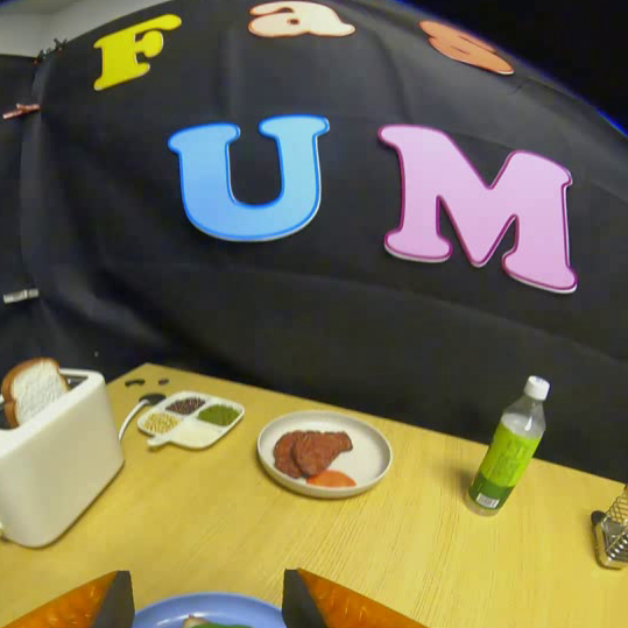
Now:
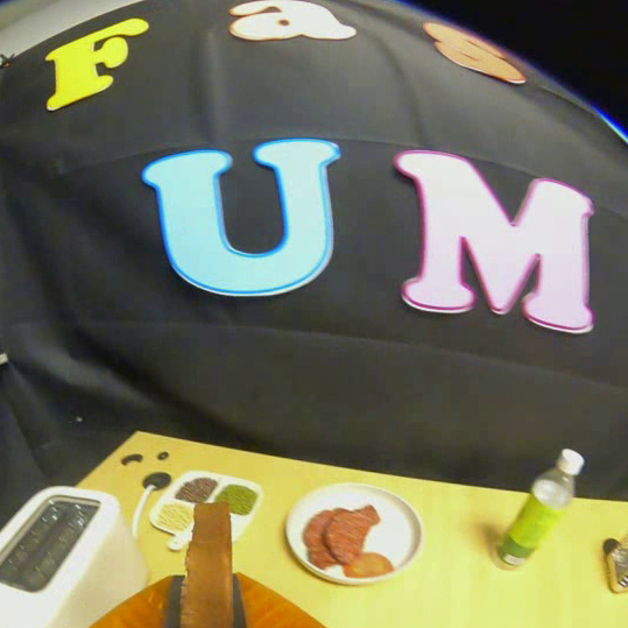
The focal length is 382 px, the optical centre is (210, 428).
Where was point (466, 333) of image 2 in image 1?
[446, 283]
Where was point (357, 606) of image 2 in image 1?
[315, 517]
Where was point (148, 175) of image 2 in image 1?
[172, 142]
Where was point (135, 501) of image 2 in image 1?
[128, 411]
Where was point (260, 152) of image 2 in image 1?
[265, 125]
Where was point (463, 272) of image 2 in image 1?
[440, 226]
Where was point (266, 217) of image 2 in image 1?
[266, 176]
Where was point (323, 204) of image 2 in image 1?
[314, 166]
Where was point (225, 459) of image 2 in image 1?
[218, 387]
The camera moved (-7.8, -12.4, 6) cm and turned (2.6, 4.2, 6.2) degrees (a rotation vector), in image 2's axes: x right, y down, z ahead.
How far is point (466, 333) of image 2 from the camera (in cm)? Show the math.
In image 1: (446, 283)
Lens distortion: too large to triangulate
Depth ≈ 47.9 cm
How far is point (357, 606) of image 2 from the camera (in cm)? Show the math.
In image 1: (315, 517)
Lens distortion: too large to triangulate
Depth ≈ 40.5 cm
